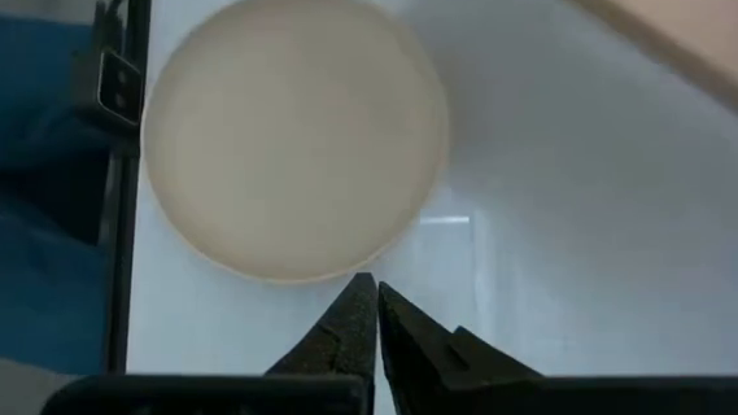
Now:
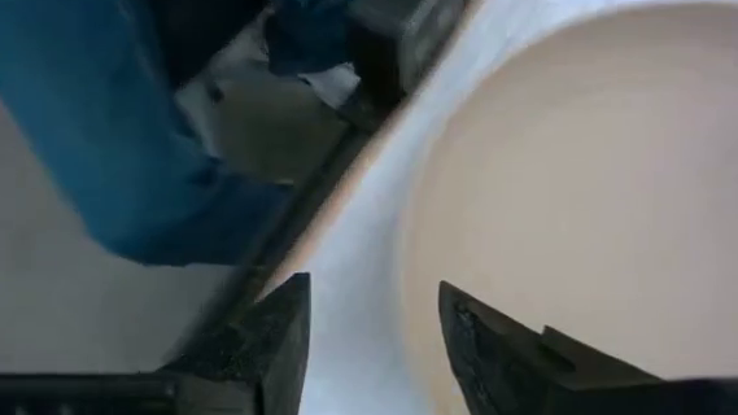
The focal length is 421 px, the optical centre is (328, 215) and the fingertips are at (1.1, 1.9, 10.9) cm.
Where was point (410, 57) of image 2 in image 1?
[117, 107]
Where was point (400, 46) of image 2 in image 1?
[102, 104]
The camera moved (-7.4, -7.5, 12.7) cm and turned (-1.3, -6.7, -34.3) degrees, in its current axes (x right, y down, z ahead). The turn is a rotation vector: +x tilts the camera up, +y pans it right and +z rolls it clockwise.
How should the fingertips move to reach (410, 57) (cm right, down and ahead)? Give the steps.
Same point in image 1: (117, 107)
Lens distortion: small
With the camera's turn undone = (117, 107) rotated by (1.3, 6.7, 34.3) degrees = (267, 18)
Shift in x = 267 - 410 = -143 px
Pixels from centre = 267 - 328 = -61 px
Depth = (focal length * move right - pixels from centre * move ahead) / shift = (421 * (-7.4) - (-61) * 12.7) / (-143) = (-3115.4 - (-774.7)) / (-143) = -2340.7 / (-143) = 16.4 cm
Right of the camera = (x - centre x) * depth / focal length = (410 - 328) * 16.4 / 421 = 3.2 cm
Down from the camera = (y - centre y) * depth / focal length = (57 - 215) * 16.4 / 421 = -6.2 cm
Offset = (right, down, depth) - fingertips = (3.2, -6.2, 16.4) - (1.1, 1.9, 10.9) = (2.1, -8.1, 5.5) cm
Is that point where the fingertips would close? no
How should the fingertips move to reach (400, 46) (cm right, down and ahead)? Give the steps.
Same point in image 1: (102, 104)
Lens distortion: small
With the camera's turn undone = (102, 104) rotated by (1.3, 6.7, 34.3) degrees = (256, 8)
Shift in x = 256 - 400 = -144 px
Pixels from centre = 256 - 328 = -72 px
Depth = (focal length * move right - pixels from centre * move ahead) / shift = (421 * (-7.4) - (-72) * 12.7) / (-144) = (-3115.4 - (-914.4)) / (-144) = -2201 / (-144) = 15.3 cm
Right of the camera = (x - centre x) * depth / focal length = (400 - 328) * 15.3 / 421 = 2.6 cm
Down from the camera = (y - centre y) * depth / focal length = (46 - 215) * 15.3 / 421 = -6.1 cm
Offset = (right, down, depth) - fingertips = (2.6, -6.1, 15.3) - (1.1, 1.9, 10.9) = (1.5, -8.0, 4.4) cm
Is that point where the fingertips would close? no
